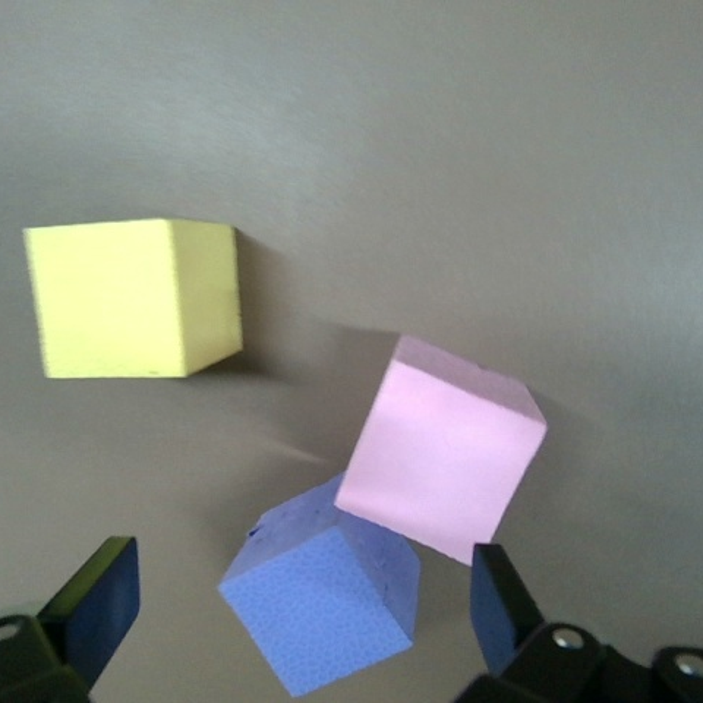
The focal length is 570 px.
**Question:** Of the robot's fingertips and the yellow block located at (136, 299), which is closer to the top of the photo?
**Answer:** the yellow block located at (136, 299)

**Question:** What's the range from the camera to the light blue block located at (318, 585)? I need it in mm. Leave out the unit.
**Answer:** 225

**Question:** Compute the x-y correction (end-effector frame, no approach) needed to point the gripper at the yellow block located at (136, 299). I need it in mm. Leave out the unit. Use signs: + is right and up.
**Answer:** (-67, 80)

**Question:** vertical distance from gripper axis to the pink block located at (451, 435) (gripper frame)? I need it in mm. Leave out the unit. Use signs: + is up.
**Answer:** 30

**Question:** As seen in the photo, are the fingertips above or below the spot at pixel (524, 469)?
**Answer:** below

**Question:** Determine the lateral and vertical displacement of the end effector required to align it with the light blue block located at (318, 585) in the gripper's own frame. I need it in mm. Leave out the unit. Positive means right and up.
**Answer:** (1, -33)

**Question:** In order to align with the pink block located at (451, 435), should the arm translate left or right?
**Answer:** right

